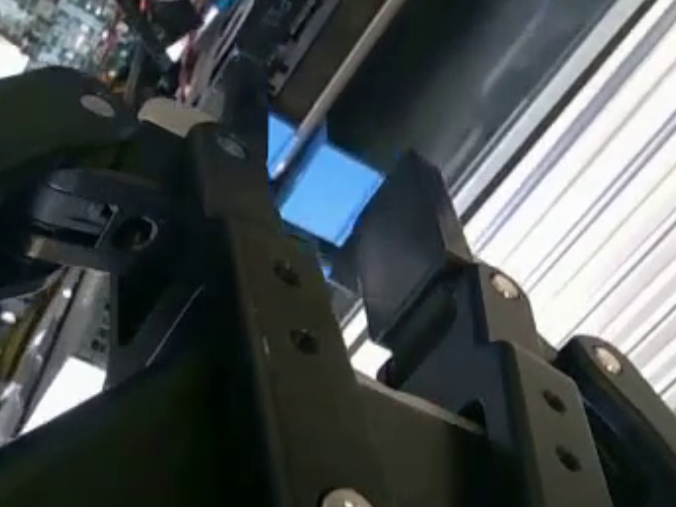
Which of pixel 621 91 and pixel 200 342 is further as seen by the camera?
pixel 621 91

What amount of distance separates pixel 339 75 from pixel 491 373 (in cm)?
12.4

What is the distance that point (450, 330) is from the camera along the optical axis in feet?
0.394

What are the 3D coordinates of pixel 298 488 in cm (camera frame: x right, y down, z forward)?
(-0.3, 1.9, 6.7)

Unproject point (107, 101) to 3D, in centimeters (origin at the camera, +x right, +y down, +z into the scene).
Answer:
(-3.2, -2.1, 10.6)

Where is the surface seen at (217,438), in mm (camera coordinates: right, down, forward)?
(-12, 18, 77)

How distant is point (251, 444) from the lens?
0.071m

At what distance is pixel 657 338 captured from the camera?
0.476 metres

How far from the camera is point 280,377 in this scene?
7.6 centimetres

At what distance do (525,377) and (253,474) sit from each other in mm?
41

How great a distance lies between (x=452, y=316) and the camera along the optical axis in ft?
0.400

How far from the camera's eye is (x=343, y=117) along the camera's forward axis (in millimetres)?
250

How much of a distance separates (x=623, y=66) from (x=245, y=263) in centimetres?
33.5

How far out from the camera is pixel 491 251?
43.0 centimetres

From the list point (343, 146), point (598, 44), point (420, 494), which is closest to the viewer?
point (420, 494)

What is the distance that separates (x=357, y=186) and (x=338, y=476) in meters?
0.154

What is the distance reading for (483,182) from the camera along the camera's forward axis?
0.210 metres

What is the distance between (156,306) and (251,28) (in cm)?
8.1

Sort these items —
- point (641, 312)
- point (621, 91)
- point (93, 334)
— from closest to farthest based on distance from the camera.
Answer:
point (93, 334), point (621, 91), point (641, 312)

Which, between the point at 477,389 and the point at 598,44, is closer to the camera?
the point at 477,389

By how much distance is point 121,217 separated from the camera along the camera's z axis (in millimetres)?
100

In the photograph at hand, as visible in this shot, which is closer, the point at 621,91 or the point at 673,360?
the point at 621,91

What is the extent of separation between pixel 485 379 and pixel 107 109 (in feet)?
0.202
